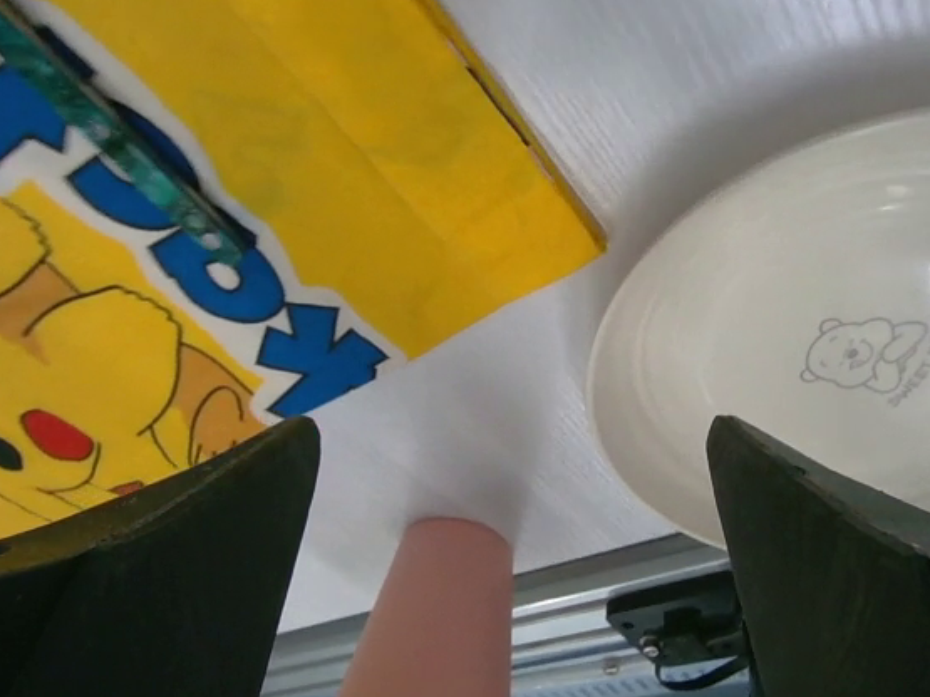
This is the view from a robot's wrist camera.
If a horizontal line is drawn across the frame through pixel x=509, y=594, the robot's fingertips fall above it.
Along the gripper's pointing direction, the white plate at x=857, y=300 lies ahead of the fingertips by 6.6 cm.
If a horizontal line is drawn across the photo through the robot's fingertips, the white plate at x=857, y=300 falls above it.
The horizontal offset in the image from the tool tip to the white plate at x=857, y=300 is 11.2 cm right.
